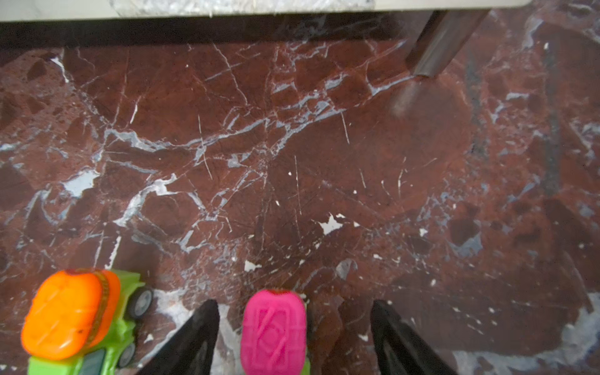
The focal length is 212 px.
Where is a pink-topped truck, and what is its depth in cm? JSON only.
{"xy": [274, 331], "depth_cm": 8.1}
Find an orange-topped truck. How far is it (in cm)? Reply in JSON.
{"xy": [74, 317], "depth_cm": 8.1}
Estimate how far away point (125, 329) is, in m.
0.102
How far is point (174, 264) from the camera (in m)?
0.119
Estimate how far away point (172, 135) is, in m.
0.139
